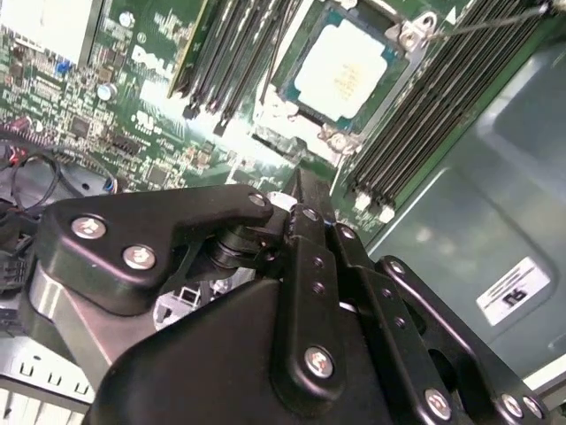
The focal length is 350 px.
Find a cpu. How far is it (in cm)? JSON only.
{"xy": [345, 70], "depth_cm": 20.2}
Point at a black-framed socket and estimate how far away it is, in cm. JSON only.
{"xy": [280, 88], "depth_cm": 21.4}
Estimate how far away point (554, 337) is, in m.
0.12
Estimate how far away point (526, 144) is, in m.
0.18
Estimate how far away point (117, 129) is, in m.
0.23
